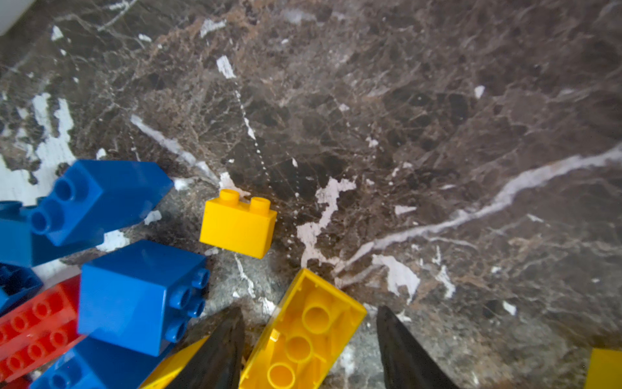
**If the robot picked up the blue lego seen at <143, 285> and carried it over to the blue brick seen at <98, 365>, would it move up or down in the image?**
Down.

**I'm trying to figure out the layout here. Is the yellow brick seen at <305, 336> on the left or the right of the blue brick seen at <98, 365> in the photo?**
Right.

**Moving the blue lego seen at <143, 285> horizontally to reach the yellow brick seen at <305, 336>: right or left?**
Right.

